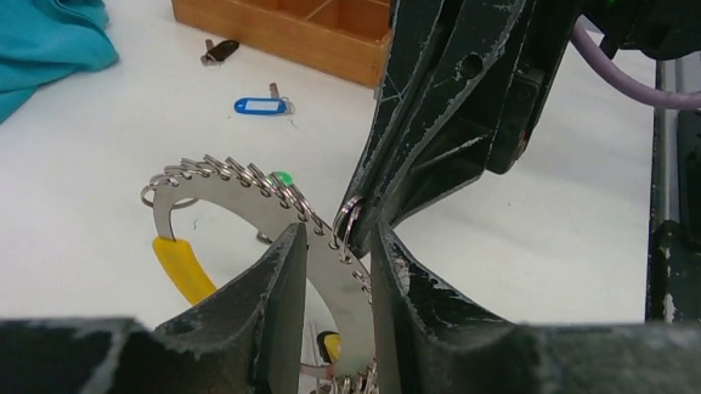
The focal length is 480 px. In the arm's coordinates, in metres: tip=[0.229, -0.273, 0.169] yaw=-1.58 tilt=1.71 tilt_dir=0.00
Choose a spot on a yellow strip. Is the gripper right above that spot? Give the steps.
Yellow strip: at (176, 257)
Where the gripper would land: (332, 373)
Gap right in the picture ≈ -0.068 m
Gap up in the picture ≈ 0.028 m
Picture right, in the arm's axes = (cos(yaw), sin(yaw)) = (cos(-1.58), sin(-1.58)) = (-0.009, -1.000)
Picture up, in the arm's axes = (-sin(yaw), cos(yaw)) = (1.000, -0.009)
Move = gap right * picture right + gap up * picture up = -0.068 * (-0.009, -1.000) + 0.028 * (1.000, -0.009) = (0.029, 0.068) m
New position = tip + move = (0.229, -0.273) + (0.029, 0.068) = (0.258, -0.205) m
Length of the move = sqrt(0.029^2 + 0.068^2) = 0.074 m
Lined up (within 0.02 m)? 0.074 >= 0.02, so no
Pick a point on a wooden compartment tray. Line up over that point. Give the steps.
Wooden compartment tray: at (331, 31)
Where the gripper would land: (332, 373)
Gap right in the picture ≈ -0.006 m
Gap up in the picture ≈ 0.334 m
Picture right, in the arm's axes = (cos(yaw), sin(yaw)) = (cos(-1.58), sin(-1.58)) = (-0.009, -1.000)
Picture up, in the arm's axes = (-sin(yaw), cos(yaw)) = (1.000, -0.009)
Move = gap right * picture right + gap up * picture up = -0.006 * (-0.009, -1.000) + 0.334 * (1.000, -0.009) = (0.334, 0.003) m
New position = tip + move = (0.229, -0.273) + (0.334, 0.003) = (0.563, -0.270) m
Length of the move = sqrt(0.334^2 + 0.003^2) = 0.334 m
Lined up to begin with (within 0.02 m)? 0.334 >= 0.02, so no
